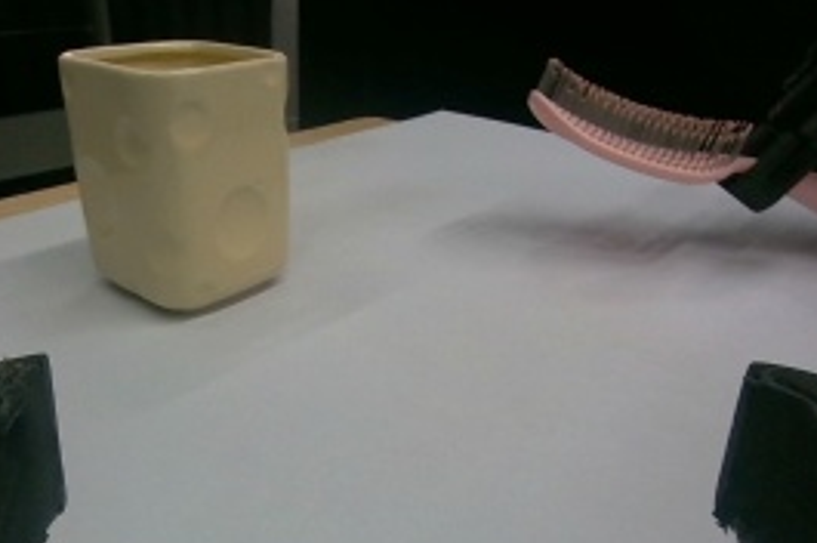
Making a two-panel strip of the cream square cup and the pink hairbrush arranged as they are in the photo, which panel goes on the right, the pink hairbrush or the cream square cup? the pink hairbrush
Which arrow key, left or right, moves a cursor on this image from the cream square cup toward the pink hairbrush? right
